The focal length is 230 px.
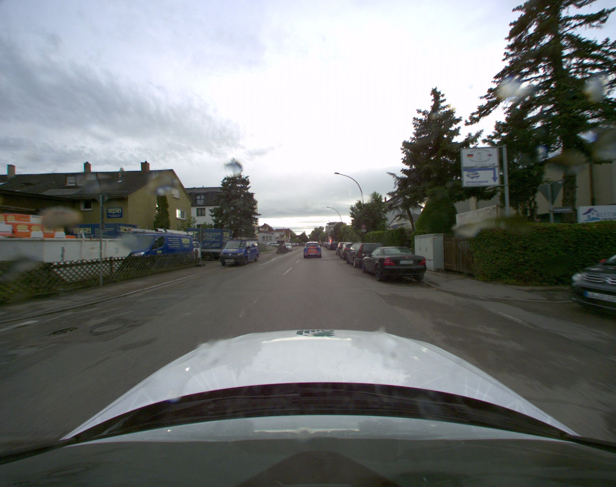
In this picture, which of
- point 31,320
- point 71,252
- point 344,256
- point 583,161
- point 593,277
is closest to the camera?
point 593,277

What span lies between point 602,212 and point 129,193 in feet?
102

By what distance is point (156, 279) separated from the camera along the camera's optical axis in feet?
36.2

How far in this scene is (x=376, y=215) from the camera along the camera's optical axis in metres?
27.8

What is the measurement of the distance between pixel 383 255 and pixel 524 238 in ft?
13.5

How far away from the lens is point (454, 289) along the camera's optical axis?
22.9 feet

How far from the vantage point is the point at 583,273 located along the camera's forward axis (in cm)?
486

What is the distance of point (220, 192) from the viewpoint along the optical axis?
101ft

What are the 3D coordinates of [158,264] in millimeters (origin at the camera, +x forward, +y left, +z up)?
(13054, 8715, -1245)

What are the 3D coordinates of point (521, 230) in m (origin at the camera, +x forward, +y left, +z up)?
(6.98, -6.34, 0.34)

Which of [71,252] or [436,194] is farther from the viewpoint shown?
[436,194]

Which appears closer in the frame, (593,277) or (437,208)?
(593,277)

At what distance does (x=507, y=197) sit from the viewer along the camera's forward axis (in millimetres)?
9219

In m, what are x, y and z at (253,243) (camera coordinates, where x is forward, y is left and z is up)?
(20.32, 5.19, -0.12)

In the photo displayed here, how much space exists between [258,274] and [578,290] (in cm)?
1047

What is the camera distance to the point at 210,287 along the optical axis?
831cm

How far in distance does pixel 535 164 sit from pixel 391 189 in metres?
12.8

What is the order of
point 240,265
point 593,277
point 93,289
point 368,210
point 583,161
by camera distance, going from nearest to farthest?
1. point 593,277
2. point 93,289
3. point 583,161
4. point 240,265
5. point 368,210

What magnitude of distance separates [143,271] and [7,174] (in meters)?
33.3

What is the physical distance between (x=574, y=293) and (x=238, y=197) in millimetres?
30480

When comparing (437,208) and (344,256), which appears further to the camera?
(344,256)

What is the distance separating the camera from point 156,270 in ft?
42.3

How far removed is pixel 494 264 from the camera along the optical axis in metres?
7.64
